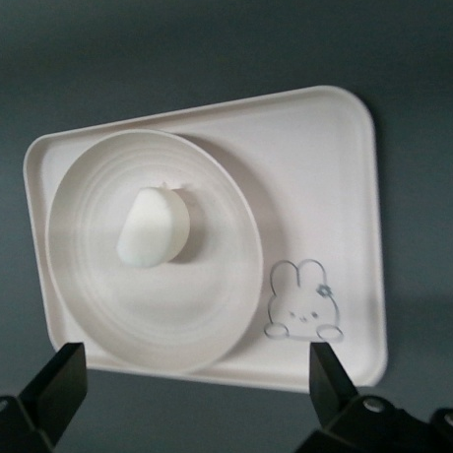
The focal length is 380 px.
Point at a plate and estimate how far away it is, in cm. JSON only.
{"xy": [171, 317], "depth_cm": 32.9}
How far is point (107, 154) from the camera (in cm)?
32.4
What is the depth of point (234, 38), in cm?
27.8
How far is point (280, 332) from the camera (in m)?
0.295
